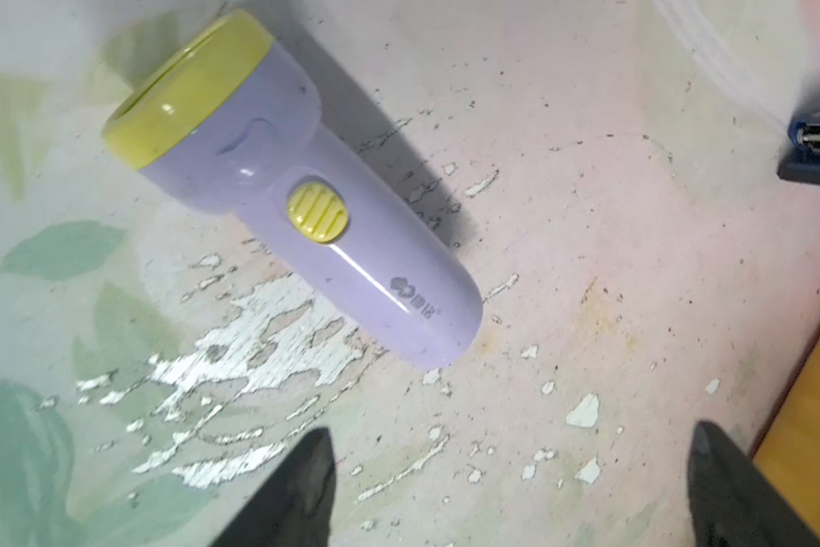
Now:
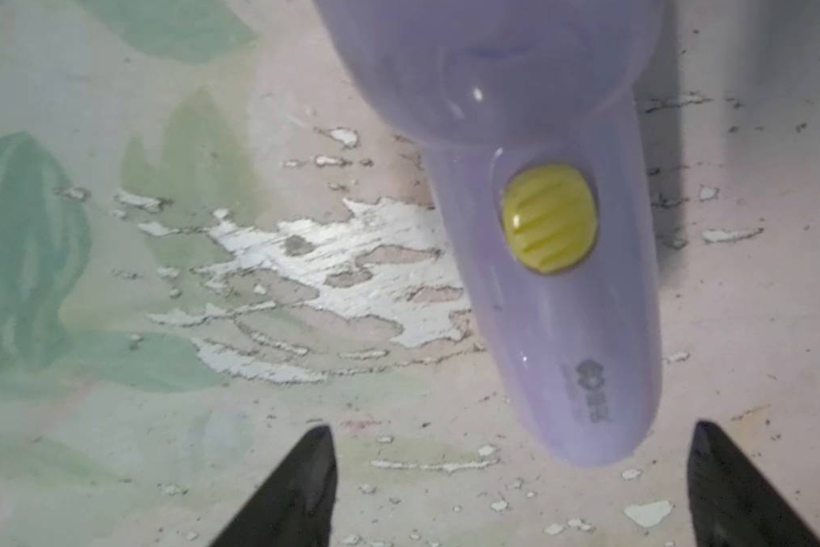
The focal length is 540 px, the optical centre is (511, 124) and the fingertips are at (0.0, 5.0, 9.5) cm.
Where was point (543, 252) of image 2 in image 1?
[323, 227]
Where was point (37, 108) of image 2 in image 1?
[2, 356]
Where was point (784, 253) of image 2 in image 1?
[522, 176]
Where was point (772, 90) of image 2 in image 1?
[440, 94]
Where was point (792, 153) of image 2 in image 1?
[479, 120]
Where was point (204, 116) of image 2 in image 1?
[114, 299]
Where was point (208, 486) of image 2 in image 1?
out of view
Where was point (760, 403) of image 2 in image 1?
[589, 280]
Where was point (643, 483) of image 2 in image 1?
[562, 390]
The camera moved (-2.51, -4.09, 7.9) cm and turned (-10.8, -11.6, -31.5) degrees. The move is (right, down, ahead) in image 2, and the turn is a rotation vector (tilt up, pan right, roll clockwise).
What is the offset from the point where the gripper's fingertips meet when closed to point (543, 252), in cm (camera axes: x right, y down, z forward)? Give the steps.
Match in image 1: (323, 227)
Lens distortion: small
Corrected for the turn = (323, 227) rotated by (10.8, 11.6, 31.5) degrees = (437, 48)
Disparity in y = 48 - 252 = -204 px
Pixels from centre = 48 - 124 = -76 px
Depth = (focal length * move down - pixels from centre * move ahead) / disparity = (540 * (-4.09) - (-76) * 7.9) / (-204) = (-2208.6 - (-600.4)) / (-204) = -1608.2 / (-204) = 7.9 cm
Right of the camera ~ 0.5 cm
Down from the camera ~ 1.7 cm
From the fingertips = (right, down, depth) - fingertips = (0.5, 1.7, 7.9) - (0.0, 5.0, 9.5) = (0.5, -3.3, -1.6) cm
Between the fingers? no
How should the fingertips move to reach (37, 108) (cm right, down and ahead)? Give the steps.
Match in image 1: (2, 356)
Lens distortion: small
Corrected for the turn = (2, 356) rotated by (10.8, 11.6, 31.5) degrees = (167, 3)
Disparity in x = 167 - 37 = 130 px
Pixels from centre = 167 - 511 = -344 px
Depth = (focal length * move right - pixels from centre * move ahead) / disparity = (540 * (-2.51) - (-344) * 7.9) / 130 = (-1355.4 - (-2717.6)) / 130 = 1362.2 / 130 = 10.5 cm
Right of the camera = (x - centre x) * depth / focal length = (37 - 511) * 10.5 / 540 = -9.2 cm
Down from the camera = (y - centre y) * depth / focal length = (108 - 124) * 10.5 / 540 = -0.3 cm
From the fingertips = (right, down, depth) - fingertips = (-9.2, -0.3, 10.5) - (0.0, 5.0, 9.5) = (-9.2, -5.3, 1.0) cm
Between the fingers? no
